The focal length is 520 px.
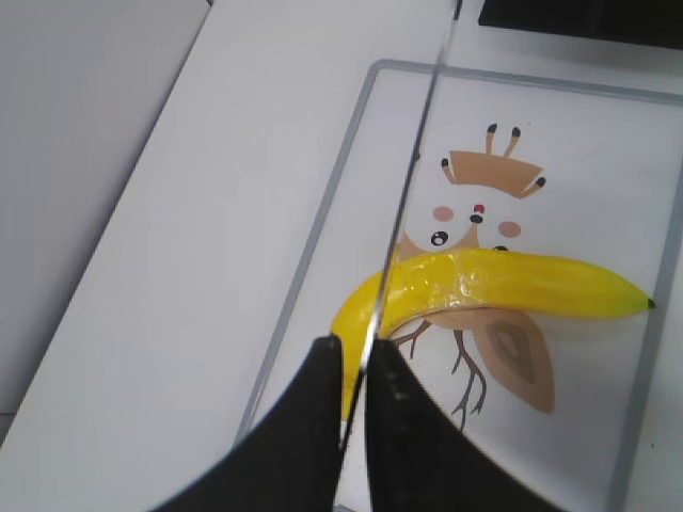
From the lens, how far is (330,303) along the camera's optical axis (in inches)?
14.02

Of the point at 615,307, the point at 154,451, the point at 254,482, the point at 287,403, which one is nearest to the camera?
the point at 254,482

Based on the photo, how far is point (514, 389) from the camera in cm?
30.4

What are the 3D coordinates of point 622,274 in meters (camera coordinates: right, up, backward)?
(0.162, -0.020, -0.307)

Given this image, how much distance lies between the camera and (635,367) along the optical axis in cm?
29.0

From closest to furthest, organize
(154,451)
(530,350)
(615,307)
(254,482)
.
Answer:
(254,482)
(615,307)
(530,350)
(154,451)

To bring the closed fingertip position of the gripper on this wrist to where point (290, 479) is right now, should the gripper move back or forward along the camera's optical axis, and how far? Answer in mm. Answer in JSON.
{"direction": "back", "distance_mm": 53}

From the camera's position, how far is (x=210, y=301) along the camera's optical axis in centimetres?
38.9

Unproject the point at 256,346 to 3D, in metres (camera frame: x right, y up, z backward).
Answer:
(-0.061, -0.074, -0.366)

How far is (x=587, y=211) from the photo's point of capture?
32.2cm

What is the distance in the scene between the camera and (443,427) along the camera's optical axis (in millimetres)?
82

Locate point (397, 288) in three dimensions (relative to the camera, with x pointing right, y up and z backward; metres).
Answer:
(0.031, -0.028, -0.310)

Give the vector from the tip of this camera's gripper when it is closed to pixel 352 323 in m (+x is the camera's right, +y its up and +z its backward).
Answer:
(0.003, -0.017, -0.195)

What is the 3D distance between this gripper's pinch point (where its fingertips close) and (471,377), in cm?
21.2

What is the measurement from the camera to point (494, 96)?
1.197 feet

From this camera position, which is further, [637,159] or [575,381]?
[637,159]

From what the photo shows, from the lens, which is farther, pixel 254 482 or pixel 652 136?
pixel 652 136

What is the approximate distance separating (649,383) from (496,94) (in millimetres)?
204

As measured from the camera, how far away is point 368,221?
365mm

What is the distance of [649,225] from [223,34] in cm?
36.6

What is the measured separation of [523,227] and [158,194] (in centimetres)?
28.6

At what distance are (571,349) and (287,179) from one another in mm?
226

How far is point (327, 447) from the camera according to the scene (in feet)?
0.248

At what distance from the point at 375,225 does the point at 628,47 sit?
0.663 ft

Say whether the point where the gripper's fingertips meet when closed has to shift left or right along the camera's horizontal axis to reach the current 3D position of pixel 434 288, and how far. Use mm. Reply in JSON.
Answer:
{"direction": "right", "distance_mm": 50}

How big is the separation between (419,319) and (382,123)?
148 millimetres

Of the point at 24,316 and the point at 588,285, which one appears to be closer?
the point at 588,285
